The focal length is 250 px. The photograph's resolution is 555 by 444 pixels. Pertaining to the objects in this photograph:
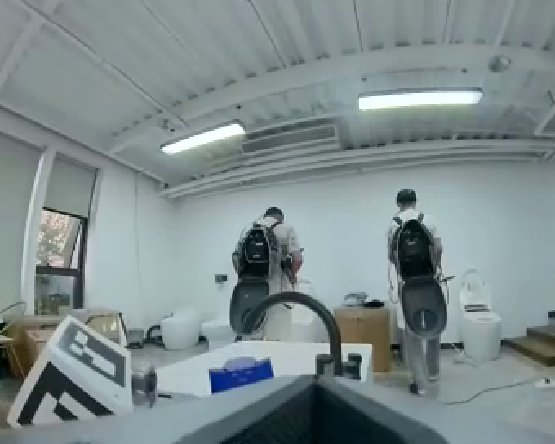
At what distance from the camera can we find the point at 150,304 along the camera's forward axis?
11.675 ft

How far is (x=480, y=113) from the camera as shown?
2128 mm

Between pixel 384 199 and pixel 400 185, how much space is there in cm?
28.8

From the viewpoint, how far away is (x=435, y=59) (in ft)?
5.225

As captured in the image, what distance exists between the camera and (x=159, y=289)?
3.741 m

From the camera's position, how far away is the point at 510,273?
2.030 meters

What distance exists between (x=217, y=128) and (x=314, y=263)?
76.93 inches

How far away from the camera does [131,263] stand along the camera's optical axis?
3.416m

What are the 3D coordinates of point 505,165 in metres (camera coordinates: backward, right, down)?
(-2.307, 2.814, -0.820)

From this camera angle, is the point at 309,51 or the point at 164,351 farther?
the point at 164,351

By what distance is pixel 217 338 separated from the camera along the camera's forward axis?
9.492ft

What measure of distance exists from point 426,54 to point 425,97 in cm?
36.1

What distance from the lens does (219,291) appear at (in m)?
3.644

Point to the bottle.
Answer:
[242, 372]

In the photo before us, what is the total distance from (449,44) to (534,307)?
2.948 m

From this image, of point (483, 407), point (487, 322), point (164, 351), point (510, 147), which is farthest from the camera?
point (164, 351)

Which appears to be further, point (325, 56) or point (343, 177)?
point (343, 177)

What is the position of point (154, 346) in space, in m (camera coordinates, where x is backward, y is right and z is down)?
(-3.208, -1.853, 1.746)
